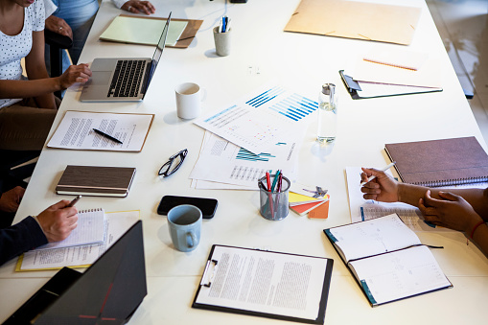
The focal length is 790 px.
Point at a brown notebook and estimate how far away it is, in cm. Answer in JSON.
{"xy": [96, 180], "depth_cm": 213.1}
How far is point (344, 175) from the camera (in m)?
2.168
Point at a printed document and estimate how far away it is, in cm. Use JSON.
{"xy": [264, 282], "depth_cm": 186.8}
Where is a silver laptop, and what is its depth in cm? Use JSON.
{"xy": [123, 76], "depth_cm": 255.8}
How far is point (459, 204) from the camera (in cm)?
199.6
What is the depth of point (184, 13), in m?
2.974
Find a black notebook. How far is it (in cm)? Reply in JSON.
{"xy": [387, 259], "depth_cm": 190.6}
